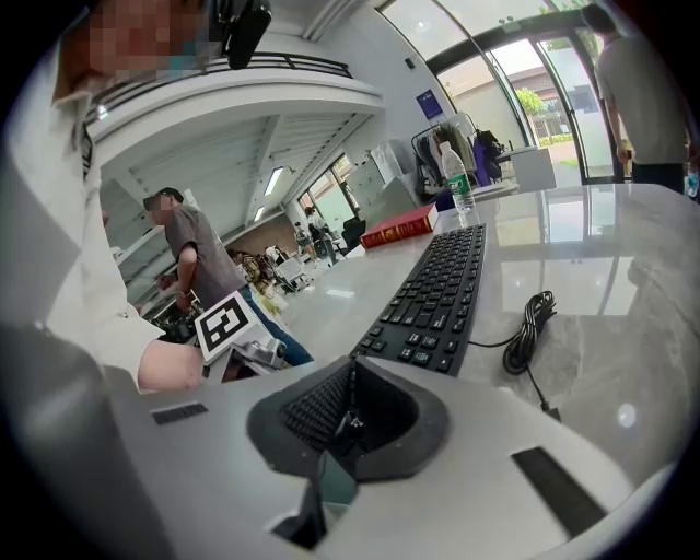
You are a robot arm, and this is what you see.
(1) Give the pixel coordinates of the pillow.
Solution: Not in view
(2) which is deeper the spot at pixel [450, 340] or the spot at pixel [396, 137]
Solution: spot at pixel [396, 137]
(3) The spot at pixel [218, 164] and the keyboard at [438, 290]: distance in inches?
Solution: 131.8
